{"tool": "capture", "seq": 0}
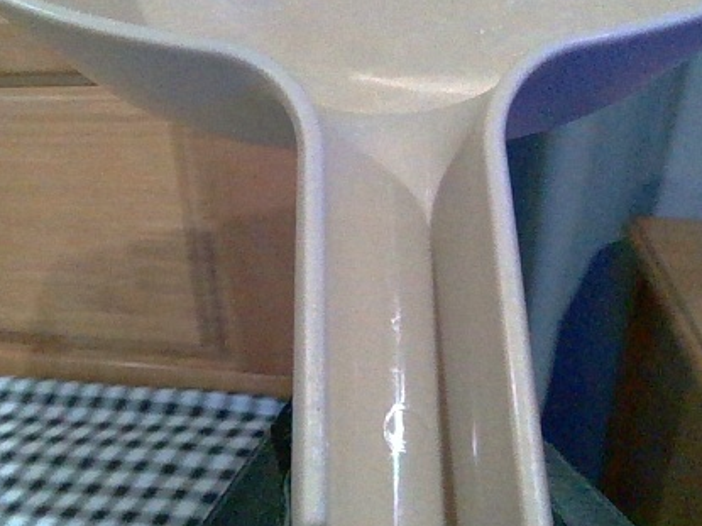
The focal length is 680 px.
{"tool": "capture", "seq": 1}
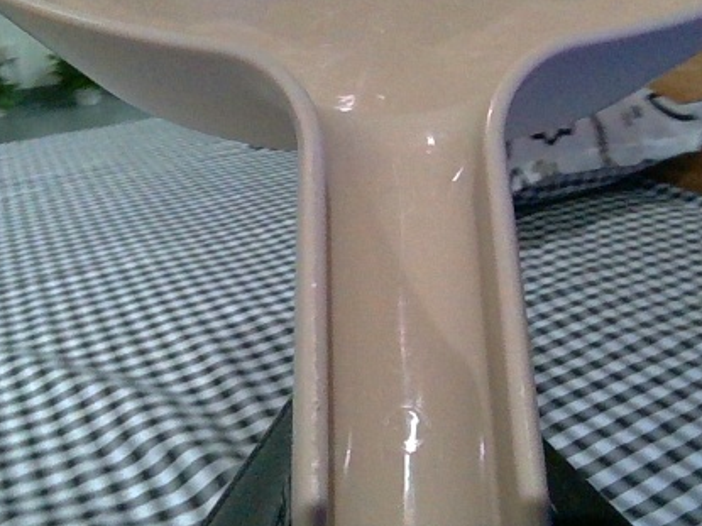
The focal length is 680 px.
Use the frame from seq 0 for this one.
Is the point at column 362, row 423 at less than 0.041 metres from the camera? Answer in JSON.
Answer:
{"result": false}
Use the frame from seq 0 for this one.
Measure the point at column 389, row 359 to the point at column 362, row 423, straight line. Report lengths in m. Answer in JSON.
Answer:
{"result_m": 0.011}
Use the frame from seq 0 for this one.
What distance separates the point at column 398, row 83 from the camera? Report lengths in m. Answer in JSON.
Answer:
{"result_m": 0.171}
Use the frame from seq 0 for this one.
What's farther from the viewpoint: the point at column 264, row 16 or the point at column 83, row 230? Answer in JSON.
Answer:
{"result": "point at column 83, row 230"}
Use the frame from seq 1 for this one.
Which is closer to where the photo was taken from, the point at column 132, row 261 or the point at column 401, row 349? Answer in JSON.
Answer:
{"result": "point at column 401, row 349"}
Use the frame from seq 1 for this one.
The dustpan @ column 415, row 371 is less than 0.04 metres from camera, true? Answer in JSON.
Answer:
{"result": false}
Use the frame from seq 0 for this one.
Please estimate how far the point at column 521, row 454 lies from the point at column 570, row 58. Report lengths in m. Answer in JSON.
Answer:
{"result_m": 0.055}
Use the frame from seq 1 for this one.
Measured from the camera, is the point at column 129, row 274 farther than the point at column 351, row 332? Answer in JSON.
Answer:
{"result": true}
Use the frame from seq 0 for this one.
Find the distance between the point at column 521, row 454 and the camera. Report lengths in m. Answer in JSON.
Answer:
{"result_m": 0.072}
